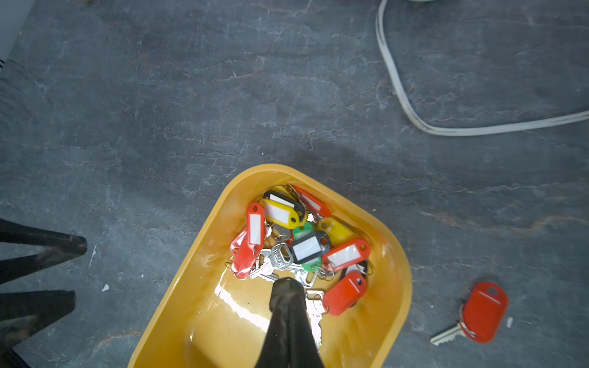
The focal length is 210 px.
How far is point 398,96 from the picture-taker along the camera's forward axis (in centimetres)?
21.6

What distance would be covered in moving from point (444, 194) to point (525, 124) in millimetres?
95

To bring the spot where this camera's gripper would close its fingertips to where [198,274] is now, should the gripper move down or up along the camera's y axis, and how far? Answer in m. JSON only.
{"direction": "down", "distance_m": 0.032}

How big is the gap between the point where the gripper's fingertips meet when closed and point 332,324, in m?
0.147

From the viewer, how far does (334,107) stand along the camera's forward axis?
0.236 m

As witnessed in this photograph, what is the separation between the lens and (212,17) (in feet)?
0.926

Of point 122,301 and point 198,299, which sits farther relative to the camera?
point 122,301

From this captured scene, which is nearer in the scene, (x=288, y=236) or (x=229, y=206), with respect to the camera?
(x=229, y=206)

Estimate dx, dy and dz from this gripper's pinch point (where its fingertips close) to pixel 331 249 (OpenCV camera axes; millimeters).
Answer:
(42, 11, 108)

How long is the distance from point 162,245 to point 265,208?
0.474ft

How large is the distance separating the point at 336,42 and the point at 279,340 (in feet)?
0.909

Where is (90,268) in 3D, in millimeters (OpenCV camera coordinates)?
(-259, 105, 270)

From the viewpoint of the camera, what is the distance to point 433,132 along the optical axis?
209mm

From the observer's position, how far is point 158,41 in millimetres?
294

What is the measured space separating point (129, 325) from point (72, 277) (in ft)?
0.350

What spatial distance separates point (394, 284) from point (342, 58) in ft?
0.738

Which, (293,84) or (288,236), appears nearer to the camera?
(288,236)

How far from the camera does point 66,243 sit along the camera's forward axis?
13.6cm

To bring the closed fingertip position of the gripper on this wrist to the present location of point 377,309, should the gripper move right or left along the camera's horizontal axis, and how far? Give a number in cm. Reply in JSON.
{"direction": "right", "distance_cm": 7.4}

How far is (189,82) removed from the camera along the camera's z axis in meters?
0.276

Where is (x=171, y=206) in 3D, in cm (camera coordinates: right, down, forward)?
(-14.7, 2.8, 25.9)

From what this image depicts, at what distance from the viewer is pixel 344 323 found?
0.205 metres

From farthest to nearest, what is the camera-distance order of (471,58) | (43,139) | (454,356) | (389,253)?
(43,139) → (471,58) → (454,356) → (389,253)

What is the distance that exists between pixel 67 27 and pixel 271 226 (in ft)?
1.473

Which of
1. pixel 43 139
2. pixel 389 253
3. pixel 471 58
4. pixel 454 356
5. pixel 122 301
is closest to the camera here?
pixel 389 253

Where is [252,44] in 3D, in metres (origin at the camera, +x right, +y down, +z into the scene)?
(-0.047, -0.166, 0.266)

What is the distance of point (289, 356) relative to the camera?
62mm
